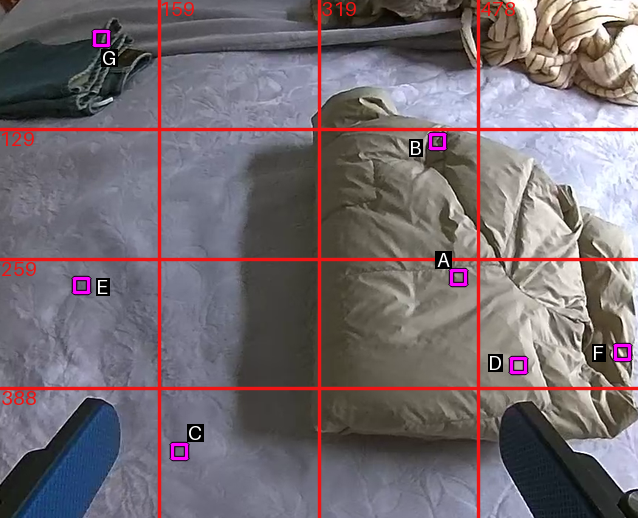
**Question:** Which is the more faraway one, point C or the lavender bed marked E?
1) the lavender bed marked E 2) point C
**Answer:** 1) the lavender bed marked E

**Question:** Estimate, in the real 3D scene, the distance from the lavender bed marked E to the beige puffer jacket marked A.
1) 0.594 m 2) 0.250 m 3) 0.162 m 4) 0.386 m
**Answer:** 4) 0.386 m

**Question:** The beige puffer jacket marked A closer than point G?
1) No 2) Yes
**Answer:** 2) Yes

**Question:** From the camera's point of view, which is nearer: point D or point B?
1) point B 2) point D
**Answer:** 2) point D

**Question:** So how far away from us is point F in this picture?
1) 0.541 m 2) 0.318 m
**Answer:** 2) 0.318 m

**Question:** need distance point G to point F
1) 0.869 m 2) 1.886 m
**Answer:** 1) 0.869 m

